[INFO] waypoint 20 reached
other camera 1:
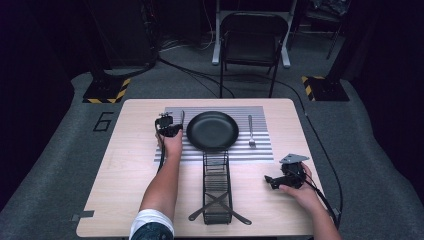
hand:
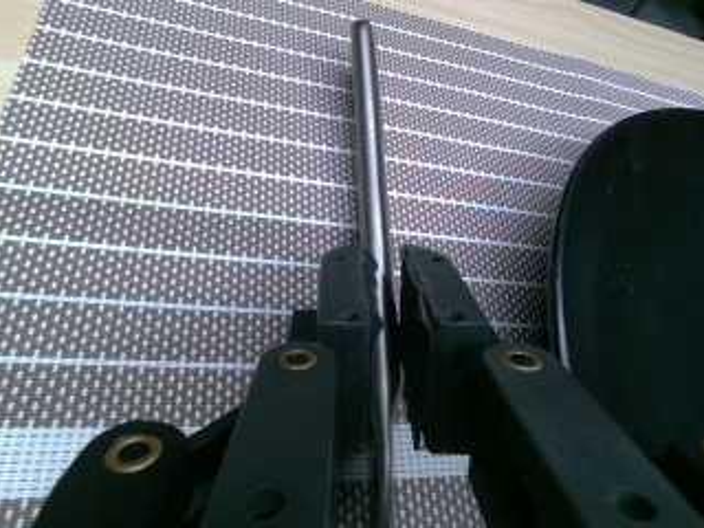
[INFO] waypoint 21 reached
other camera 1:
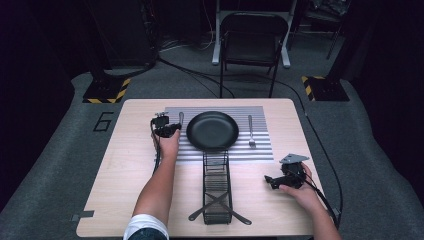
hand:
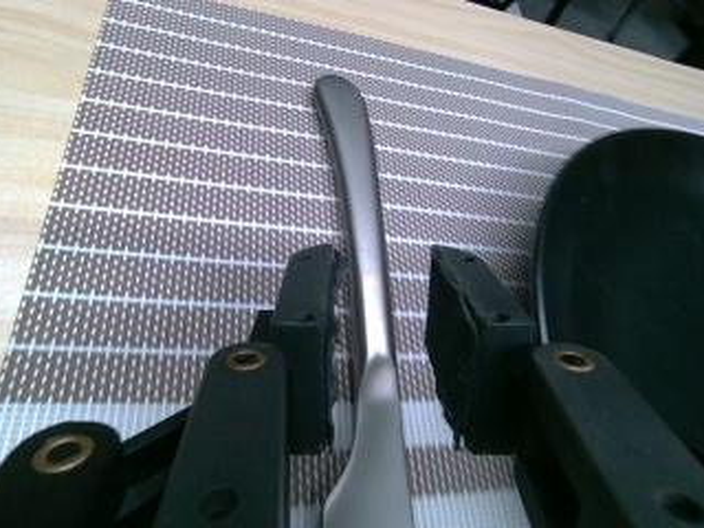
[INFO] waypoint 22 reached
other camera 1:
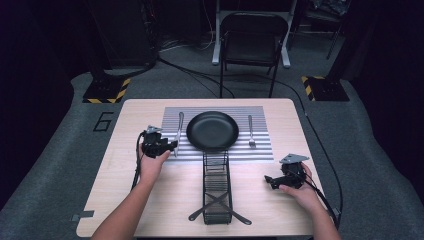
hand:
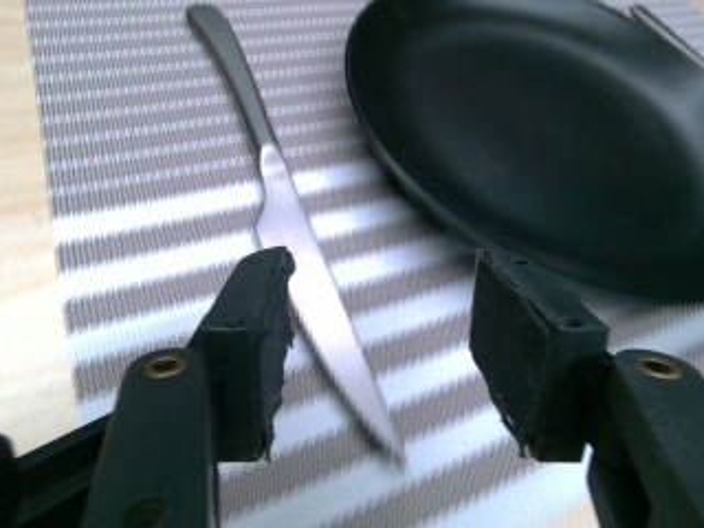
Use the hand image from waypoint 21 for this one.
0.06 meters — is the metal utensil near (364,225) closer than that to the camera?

no

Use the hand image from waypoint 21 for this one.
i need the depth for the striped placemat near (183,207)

The camera is separated from the striped placemat near (183,207) by 0.131 meters.

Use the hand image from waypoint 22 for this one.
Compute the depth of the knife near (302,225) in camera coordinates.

Measured from the camera, the knife near (302,225) is 0.184 meters away.

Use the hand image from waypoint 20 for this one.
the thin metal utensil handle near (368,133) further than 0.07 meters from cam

yes

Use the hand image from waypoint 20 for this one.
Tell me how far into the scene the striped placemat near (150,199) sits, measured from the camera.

The striped placemat near (150,199) is at a depth of 0.111 meters.

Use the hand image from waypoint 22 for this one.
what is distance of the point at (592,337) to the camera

The point at (592,337) appears at a camera distance of 0.073 meters.

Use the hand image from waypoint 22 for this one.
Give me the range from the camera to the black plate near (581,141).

Along the camera's viewing axis, the black plate near (581,141) is 0.237 meters out.

